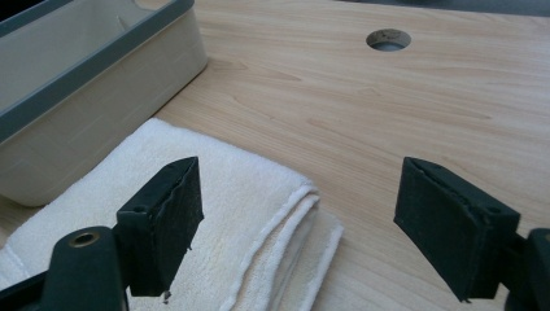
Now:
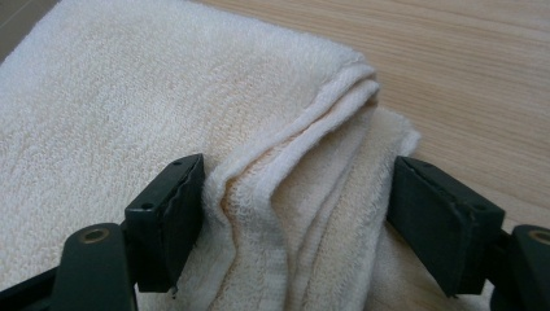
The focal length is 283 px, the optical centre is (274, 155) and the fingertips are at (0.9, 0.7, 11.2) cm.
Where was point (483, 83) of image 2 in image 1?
[385, 195]
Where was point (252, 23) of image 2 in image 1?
[255, 157]
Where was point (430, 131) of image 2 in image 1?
[351, 224]
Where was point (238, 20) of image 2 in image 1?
[247, 154]
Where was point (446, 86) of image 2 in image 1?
[364, 195]
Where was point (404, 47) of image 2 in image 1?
[342, 166]
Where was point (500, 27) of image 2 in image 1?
[398, 160]
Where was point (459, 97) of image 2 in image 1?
[371, 203]
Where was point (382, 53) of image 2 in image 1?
[329, 169]
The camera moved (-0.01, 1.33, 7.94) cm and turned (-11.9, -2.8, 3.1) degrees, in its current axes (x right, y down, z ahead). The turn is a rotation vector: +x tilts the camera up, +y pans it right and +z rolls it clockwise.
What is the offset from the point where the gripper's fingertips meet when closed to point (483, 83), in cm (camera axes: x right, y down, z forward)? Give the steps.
Match in image 1: (385, 195)
Lens distortion: small
Corrected for the turn = (385, 195) rotated by (11.9, 2.8, -3.1) degrees = (401, 130)
Parallax in x = 401 − 483 = -82 px
Pixels from centre = 401 − 274 = 127 px
Depth = (focal length × move right − pixels from centre × move ahead) / parallax = (283 × (-0.01) − 127 × 7.94) / (-82) = (-2.83 − 1008.38) / (-82) = -1011.21 / (-82) = 12.3 cm
Right of the camera = (x − centre x) × depth / focal length = (483 − 274) × 12.3 / 283 = 9.1 cm
Down from the camera = (y − centre y) × depth / focal length = (83 − 155) × 12.3 / 283 = -3.1 cm
Offset = (right, down, depth) − fingertips = (9.1, -3.1, 12.3) − (0.9, 0.7, 11.2) = (8.2, -3.8, 1.1) cm
Between the fingers? no
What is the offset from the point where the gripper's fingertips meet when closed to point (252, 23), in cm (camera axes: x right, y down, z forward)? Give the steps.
Match in image 1: (255, 157)
Lens distortion: small
Corrected for the turn = (255, 157) rotated by (11.9, 2.8, -3.1) degrees = (267, 98)
Parallax in y = 98 − 23 = 75 px
Pixels from centre = 98 − 155 = -57 px
Depth = (focal length × move down − pixels from centre × move ahead) / parallax = (283 × 1.33 − (-57) × 7.94) / 75 = (376.39 − (-452.58)) / 75 = 828.97 / 75 = 11.1 cm
Right of the camera = (x − centre x) × depth / focal length = (252 − 274) × 11.1 / 283 = -0.9 cm
Down from the camera = (y − centre y) × depth / focal length = (23 − 155) × 11.1 / 283 = -5.2 cm
Offset = (right, down, depth) − fingertips = (-0.9, -5.2, 11.1) − (0.9, 0.7, 11.2) = (-1.8, -5.9, -0.1) cm
Between the fingers? no
